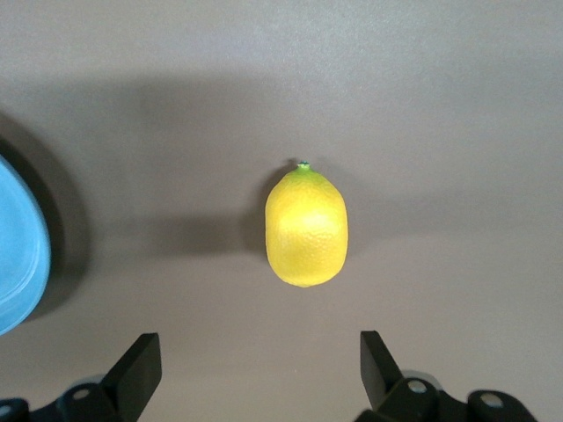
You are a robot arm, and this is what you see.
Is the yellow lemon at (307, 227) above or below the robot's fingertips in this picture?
above
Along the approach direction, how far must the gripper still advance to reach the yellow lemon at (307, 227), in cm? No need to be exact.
6
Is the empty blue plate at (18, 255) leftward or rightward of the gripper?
left
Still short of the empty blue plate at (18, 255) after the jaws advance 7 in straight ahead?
no
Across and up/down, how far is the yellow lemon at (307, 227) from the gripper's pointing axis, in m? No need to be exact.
right: 0.03 / up: 0.04
